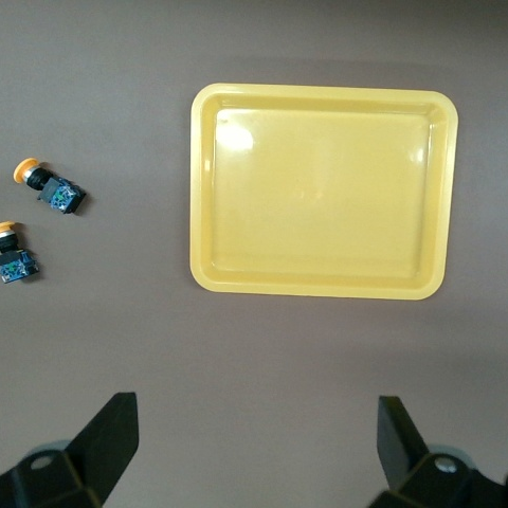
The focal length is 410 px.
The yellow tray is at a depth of 0.551m.
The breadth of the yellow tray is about 0.338m.
